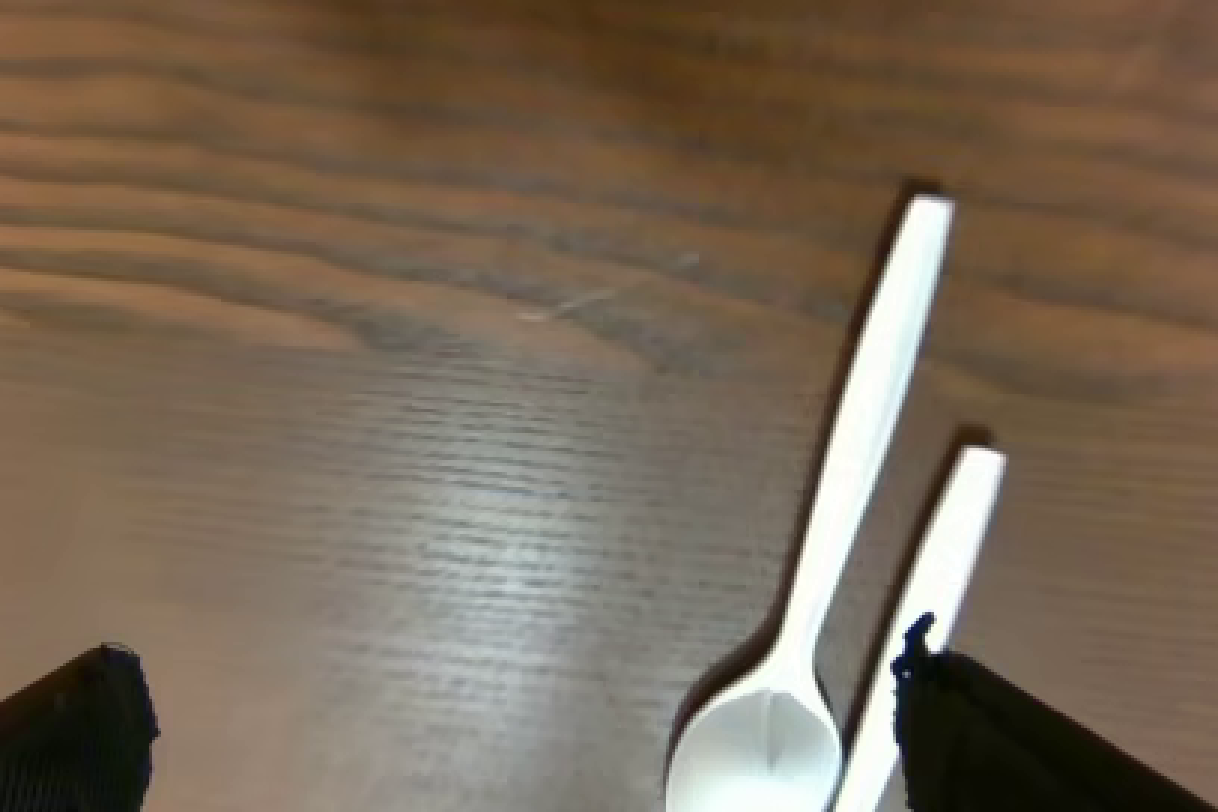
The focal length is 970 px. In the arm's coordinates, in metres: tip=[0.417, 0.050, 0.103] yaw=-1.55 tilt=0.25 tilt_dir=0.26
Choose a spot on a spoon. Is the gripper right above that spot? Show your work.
Spoon: at (756, 750)
Going straight down, the gripper lands at: (542, 403)
Offset right in the image ≈ 0.050 m
Offset up in the image ≈ -0.079 m
Image right, in the arm's axes = (cos(yaw), sin(yaw)) = (cos(-1.55), sin(-1.55)) = (0.021, -1.000)
Image up, in the arm's axes = (-sin(yaw), cos(yaw)) = (1.000, 0.021)
Move = offset right × image right + offset up × image up = 0.050 × (0.021, -1.000) + (-0.079) × (1.000, 0.021) = (-0.078, -0.052) m
Goal = tip + move = (0.417, 0.050) + (-0.078, -0.052) = (0.339, -0.002) m
Distance to move = √((-0.078)² + (-0.052)²) = 0.094 m
Lined up (within 0.02 m)? 0.094 ≥ 0.02, so no
